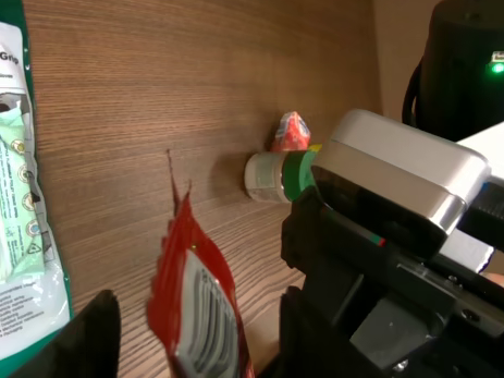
Question: Straight-line distance, gripper fingertips to the red packet at (x=194, y=318)?
Answer: around 32 mm

Question: At what distance from the camera does the white barcode label at (x=208, y=341) appear?
Answer: around 67 mm

